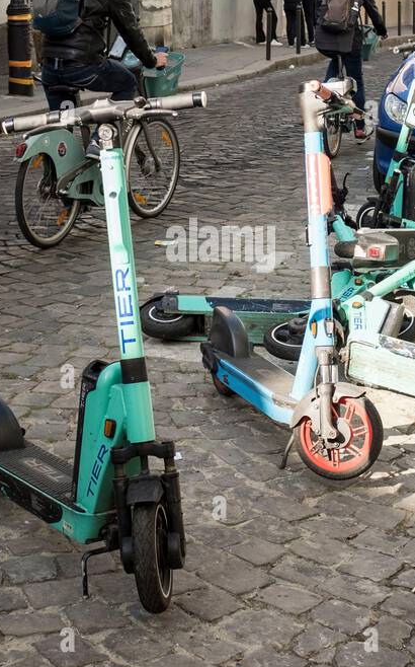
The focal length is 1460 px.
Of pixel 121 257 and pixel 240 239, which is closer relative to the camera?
pixel 121 257

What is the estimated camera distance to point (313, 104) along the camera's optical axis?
17.5ft

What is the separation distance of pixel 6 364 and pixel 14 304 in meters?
1.14

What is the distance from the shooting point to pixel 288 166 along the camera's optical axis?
12.5m

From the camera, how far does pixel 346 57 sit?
45.0 ft

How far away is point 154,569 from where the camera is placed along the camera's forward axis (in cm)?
423

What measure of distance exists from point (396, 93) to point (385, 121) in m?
0.30

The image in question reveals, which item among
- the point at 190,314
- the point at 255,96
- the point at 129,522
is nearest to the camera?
the point at 129,522

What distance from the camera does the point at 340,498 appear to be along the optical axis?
17.4ft

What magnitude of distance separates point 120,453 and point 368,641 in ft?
2.95

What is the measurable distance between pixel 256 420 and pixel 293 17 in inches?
844

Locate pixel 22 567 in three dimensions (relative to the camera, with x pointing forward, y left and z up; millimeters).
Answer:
(4684, 587, -742)

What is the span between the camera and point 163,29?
23.2 m

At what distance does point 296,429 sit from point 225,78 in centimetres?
1573

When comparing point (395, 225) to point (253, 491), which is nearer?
point (253, 491)

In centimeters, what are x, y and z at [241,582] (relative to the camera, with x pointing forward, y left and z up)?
(462, -11, -78)

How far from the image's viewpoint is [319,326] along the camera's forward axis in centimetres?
519

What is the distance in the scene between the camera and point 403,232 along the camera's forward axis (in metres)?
6.85

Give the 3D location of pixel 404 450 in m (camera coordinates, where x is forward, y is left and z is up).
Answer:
(5.79, -0.78, -0.46)

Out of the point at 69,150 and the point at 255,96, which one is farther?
the point at 255,96

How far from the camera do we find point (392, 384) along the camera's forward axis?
236 inches

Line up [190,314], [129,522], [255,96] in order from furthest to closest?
[255,96], [190,314], [129,522]

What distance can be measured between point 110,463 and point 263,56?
2042 centimetres
